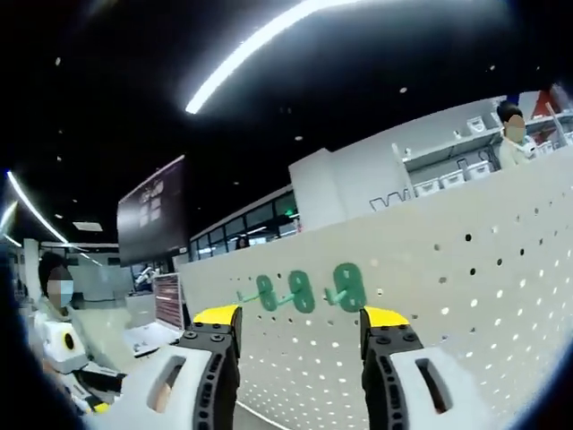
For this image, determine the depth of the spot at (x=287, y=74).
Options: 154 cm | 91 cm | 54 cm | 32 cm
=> 154 cm
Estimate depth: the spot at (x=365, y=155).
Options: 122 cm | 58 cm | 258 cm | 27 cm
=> 258 cm
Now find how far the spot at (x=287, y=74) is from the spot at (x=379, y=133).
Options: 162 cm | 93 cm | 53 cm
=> 162 cm
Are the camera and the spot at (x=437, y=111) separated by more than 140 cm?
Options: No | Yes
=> Yes
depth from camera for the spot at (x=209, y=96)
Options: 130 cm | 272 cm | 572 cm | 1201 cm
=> 130 cm
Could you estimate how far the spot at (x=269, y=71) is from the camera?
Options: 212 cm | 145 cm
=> 145 cm
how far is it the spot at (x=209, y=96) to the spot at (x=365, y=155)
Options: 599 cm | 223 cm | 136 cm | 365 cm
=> 223 cm
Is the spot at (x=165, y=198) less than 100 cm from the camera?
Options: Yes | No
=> Yes
